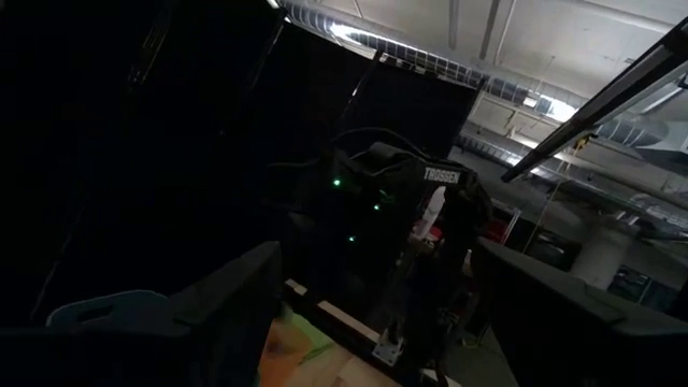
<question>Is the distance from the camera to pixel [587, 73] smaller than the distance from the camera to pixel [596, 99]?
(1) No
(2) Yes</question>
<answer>1</answer>
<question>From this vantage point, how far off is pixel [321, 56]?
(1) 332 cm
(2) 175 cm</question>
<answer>2</answer>
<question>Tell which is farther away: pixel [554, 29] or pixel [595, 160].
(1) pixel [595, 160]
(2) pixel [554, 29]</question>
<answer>1</answer>
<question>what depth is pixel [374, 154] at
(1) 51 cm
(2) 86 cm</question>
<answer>1</answer>
